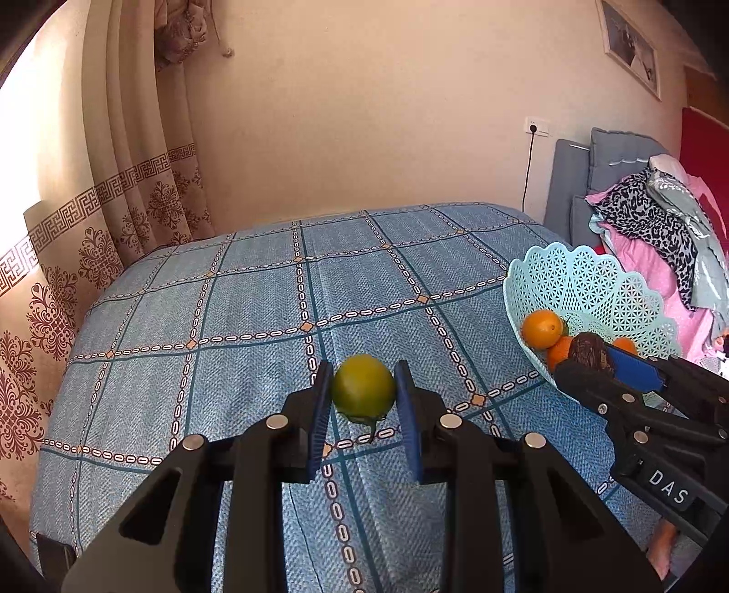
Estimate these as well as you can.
### What distance separates the spot at column 193, row 429 from the spot at column 332, row 91 in mm? Number only.
1100

### As seen in the photo, which lies farther from the camera: the spot at column 551, row 330 or the spot at column 332, row 91?
spot at column 332, row 91

### How far off is the spot at column 335, row 116 from whoever took this picture in mm? Number only.
900

### If I'm looking through this camera, how far away is the spot at column 182, row 322 in mm? Number only.
280

### what depth is the spot at column 275, row 240 at
Answer in mm. Number only.
439

### What's the camera-distance offset of the spot at column 193, row 429 beyond the spot at column 328, row 486 in mm? Number only.
24

